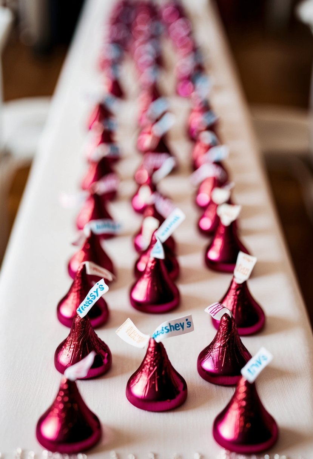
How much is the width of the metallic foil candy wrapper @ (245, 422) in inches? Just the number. 0.9
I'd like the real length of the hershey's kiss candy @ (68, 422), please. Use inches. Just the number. 1.1
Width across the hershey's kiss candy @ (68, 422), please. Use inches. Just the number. 0.8
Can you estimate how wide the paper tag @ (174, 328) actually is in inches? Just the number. 0.2
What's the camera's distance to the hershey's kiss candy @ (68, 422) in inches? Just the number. 10.7
